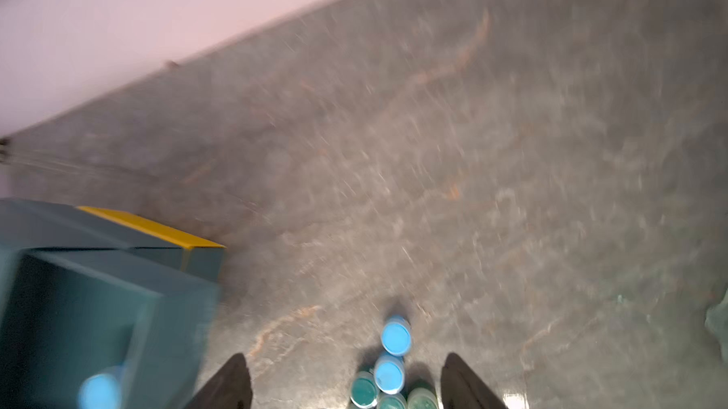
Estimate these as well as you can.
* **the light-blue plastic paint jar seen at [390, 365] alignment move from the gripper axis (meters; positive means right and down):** [0.05, 0.19]
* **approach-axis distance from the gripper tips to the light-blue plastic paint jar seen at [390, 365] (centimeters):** 14
